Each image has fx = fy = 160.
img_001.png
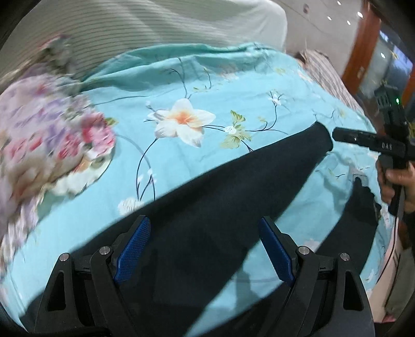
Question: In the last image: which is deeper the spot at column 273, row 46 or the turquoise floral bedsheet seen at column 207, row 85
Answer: The spot at column 273, row 46

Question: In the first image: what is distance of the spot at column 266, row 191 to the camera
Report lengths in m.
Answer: Approximately 0.184 metres

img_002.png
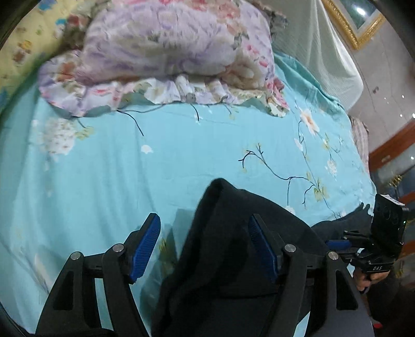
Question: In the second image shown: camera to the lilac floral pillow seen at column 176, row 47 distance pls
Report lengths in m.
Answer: Approximately 0.164 metres

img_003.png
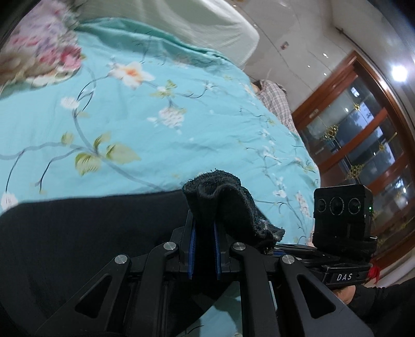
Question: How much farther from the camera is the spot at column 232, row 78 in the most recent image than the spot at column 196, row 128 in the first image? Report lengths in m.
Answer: 0.351 metres

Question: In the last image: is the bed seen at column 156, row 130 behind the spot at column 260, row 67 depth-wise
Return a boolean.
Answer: False

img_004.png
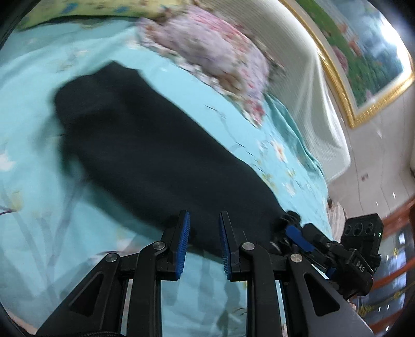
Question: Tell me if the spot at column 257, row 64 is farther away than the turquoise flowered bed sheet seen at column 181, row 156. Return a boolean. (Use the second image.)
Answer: True

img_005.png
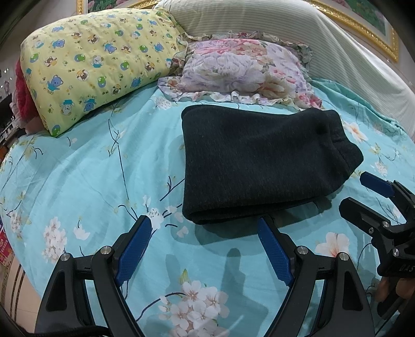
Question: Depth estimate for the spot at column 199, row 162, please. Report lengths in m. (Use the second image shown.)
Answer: Approximately 0.184 metres

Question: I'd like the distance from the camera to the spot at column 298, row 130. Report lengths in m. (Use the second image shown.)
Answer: Approximately 0.328 metres

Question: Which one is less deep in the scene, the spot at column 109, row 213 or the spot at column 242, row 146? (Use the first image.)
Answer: The spot at column 109, row 213

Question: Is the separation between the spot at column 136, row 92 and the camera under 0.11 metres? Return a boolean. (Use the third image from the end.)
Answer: False

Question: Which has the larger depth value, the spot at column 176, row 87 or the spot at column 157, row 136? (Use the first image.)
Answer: The spot at column 176, row 87

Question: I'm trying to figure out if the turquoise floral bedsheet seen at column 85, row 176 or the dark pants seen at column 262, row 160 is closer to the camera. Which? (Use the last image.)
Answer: The dark pants

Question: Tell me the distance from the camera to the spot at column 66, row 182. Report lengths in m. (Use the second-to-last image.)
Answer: Approximately 0.096 metres

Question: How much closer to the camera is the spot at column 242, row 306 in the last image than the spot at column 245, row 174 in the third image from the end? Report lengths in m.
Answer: 0.185 metres

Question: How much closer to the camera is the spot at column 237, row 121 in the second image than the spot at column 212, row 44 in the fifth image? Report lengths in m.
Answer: 0.141 metres

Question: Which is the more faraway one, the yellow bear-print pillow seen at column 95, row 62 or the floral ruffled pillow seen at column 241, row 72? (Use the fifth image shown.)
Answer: The floral ruffled pillow

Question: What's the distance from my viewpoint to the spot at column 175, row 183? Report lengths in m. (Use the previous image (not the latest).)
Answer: Approximately 0.157 metres

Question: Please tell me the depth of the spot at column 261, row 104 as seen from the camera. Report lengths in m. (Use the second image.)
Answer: Approximately 0.274 metres

